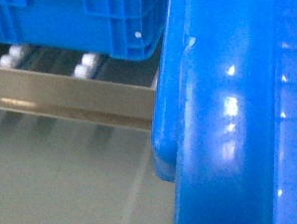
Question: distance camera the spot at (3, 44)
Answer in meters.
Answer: Its depth is about 0.788 m.

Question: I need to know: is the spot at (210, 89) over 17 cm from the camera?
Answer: No.

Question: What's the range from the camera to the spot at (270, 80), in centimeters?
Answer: I'd estimate 7.1 cm.

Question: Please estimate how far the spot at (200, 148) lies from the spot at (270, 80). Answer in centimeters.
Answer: I'd say 1.8 cm.

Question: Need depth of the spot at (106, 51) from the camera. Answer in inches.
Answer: 29.0 in.

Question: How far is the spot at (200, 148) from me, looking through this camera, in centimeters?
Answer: Depth: 6.7 cm.

